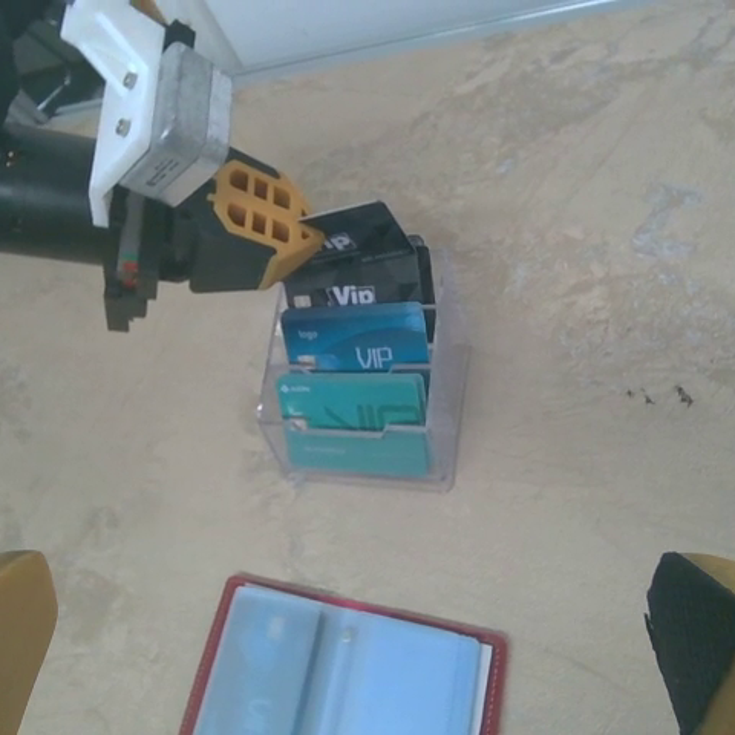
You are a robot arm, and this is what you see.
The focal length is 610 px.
Prompt: Is the blue credit card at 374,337 too wide to fit between gripper fingers opened all the way to 0.7in?
Response: Yep.

Prompt: Using the blue credit card as the origin, is the card holder at 398,455 up or down along the image's vertical axis?
Response: down

